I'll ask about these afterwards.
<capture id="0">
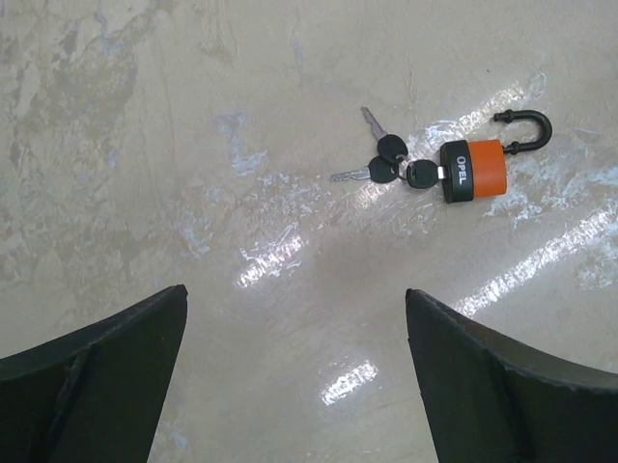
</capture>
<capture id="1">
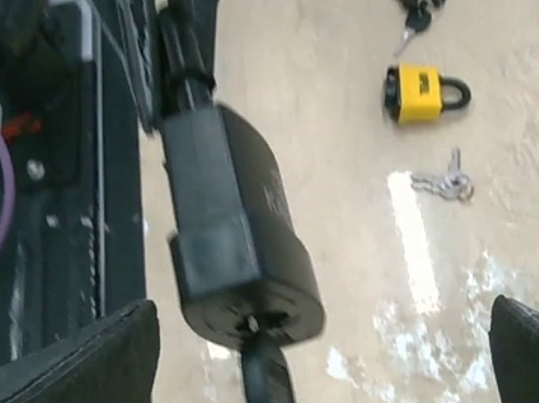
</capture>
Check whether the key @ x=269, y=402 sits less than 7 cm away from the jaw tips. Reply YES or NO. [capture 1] YES.
